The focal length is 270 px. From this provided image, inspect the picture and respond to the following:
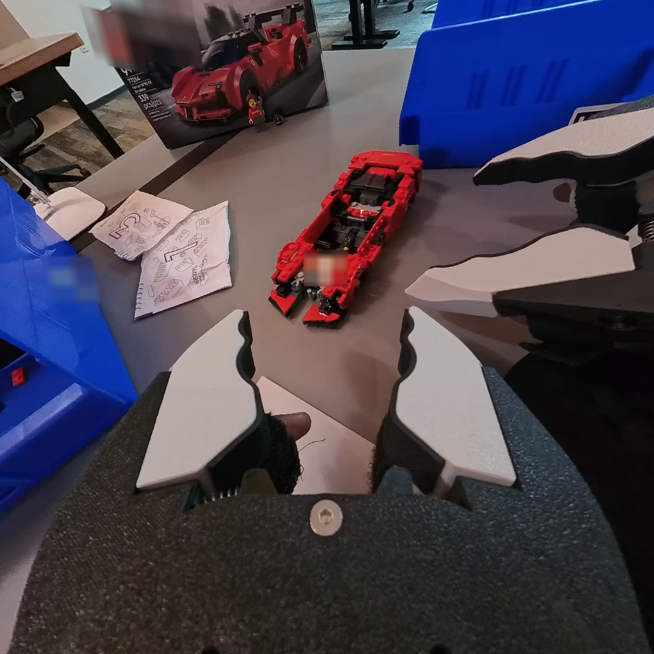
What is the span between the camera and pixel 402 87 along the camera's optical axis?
377mm

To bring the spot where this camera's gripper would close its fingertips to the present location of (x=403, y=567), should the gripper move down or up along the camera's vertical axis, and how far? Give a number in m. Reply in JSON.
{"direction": "down", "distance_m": 0.047}

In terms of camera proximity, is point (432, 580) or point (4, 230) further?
point (4, 230)

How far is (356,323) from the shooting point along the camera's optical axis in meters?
0.198

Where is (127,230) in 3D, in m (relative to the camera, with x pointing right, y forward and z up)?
(-0.233, 0.320, 0.113)

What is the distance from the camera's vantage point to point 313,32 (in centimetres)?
33.7

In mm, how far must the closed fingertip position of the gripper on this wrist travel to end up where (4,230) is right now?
236

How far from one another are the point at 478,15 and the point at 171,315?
0.452 meters

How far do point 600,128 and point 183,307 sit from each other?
0.290m

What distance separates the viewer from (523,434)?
2.66 inches

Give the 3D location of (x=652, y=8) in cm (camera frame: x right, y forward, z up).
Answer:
(17.8, 15.0, 17.5)

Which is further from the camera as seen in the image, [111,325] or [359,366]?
[111,325]

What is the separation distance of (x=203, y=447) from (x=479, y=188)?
0.935 ft

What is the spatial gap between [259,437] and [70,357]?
0.495 ft

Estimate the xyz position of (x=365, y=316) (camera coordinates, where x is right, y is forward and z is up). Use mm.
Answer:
(28, 199, 7)

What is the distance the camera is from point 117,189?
401mm

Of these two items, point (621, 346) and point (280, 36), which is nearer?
point (621, 346)

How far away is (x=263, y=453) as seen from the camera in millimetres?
77

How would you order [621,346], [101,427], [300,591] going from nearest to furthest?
[300,591]
[621,346]
[101,427]

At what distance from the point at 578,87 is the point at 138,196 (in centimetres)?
45.4

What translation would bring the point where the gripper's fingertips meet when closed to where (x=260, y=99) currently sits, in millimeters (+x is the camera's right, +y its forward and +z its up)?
(-88, 217, 291)

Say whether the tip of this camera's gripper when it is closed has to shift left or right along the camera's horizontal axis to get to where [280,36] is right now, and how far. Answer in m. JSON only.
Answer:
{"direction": "left", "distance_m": 0.057}

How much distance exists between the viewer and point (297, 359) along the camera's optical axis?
193 mm

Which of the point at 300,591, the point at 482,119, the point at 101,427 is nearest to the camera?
the point at 300,591

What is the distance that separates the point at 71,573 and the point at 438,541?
2.47 inches

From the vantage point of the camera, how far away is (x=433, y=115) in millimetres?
228

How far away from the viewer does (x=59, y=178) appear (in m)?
1.987
